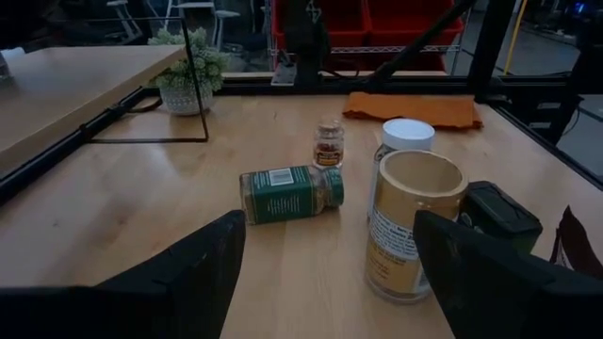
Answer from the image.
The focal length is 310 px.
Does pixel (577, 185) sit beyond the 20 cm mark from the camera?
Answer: yes
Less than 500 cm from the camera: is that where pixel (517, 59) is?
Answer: yes
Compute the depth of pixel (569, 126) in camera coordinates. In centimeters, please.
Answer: 234.6
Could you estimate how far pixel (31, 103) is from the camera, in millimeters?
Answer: 230
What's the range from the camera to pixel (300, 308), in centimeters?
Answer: 24.2
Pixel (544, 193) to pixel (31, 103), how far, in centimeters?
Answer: 51.7
